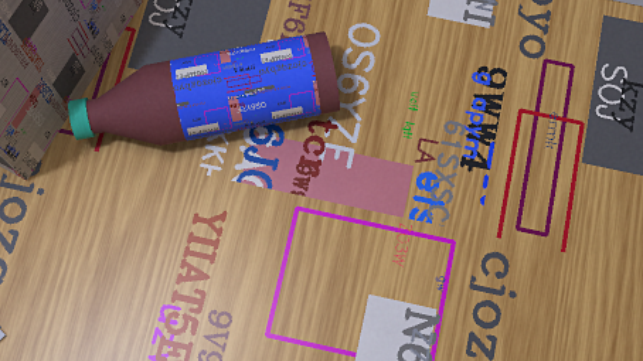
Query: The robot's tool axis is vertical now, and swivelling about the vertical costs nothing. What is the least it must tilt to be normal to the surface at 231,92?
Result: around 25°
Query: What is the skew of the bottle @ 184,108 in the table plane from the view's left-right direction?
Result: around 12°
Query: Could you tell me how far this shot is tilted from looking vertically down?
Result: around 16°
